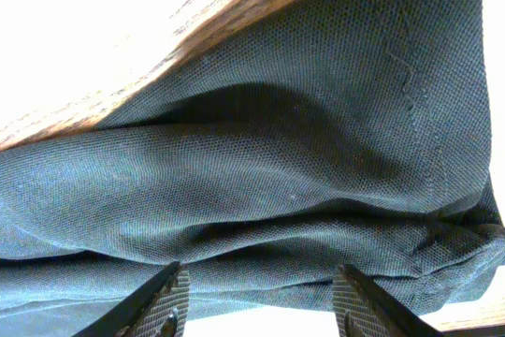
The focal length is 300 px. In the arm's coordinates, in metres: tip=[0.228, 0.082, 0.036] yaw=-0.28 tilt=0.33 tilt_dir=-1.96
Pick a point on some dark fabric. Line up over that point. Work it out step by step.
Dark fabric: at (288, 164)
Spot straight below the gripper: (262, 214)
Gap right in the image ≈ 0.008 m
Gap up in the image ≈ 0.024 m
Image right, in the arm's axes = (cos(yaw), sin(yaw)) = (cos(-0.28), sin(-0.28)) = (0.961, -0.276)
Image up, in the arm's axes = (-sin(yaw), cos(yaw)) = (0.276, 0.961)
Move = gap right × image right + gap up × image up = 0.008 × (0.961, -0.276) + 0.024 × (0.276, 0.961) = (0.014, 0.021) m
New position = tip + move = (0.228, 0.082) + (0.014, 0.021) = (0.242, 0.103) m
Length of the move = √(0.014² + 0.021²) = 0.025 m
Lined up before moving (within 0.02 m)? 0.025 ≥ 0.02, so no
